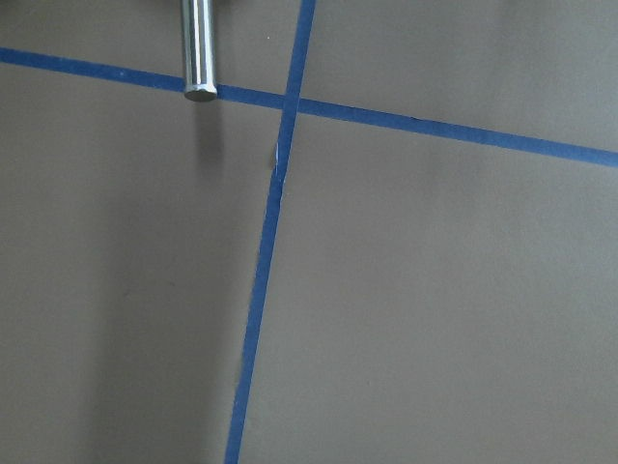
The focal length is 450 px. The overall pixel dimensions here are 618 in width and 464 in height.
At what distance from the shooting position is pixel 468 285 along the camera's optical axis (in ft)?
1.048

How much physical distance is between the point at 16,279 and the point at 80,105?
0.130 meters

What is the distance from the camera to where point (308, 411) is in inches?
12.66

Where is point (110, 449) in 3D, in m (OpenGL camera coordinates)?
(-0.144, -0.158, -0.321)

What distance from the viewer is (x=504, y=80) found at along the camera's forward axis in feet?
1.029

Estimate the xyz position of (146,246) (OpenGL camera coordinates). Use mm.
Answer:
(-116, -11, -315)

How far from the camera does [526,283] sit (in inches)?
12.60

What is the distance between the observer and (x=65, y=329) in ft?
1.038

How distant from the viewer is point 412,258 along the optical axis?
31.8cm

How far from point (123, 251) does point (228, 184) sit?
0.088 metres

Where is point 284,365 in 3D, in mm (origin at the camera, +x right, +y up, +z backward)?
(-19, -97, -320)

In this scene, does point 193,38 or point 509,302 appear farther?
point 509,302

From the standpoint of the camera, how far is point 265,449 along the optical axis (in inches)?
12.68

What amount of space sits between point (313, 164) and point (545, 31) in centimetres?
18.8

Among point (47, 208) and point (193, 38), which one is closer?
point (193, 38)

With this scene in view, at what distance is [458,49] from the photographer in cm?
31.2

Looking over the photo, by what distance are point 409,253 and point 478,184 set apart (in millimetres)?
69

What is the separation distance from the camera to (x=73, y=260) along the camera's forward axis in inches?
12.38

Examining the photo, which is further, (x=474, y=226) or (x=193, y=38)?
(x=474, y=226)

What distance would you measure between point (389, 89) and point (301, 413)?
23.8 centimetres

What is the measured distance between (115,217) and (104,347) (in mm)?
93
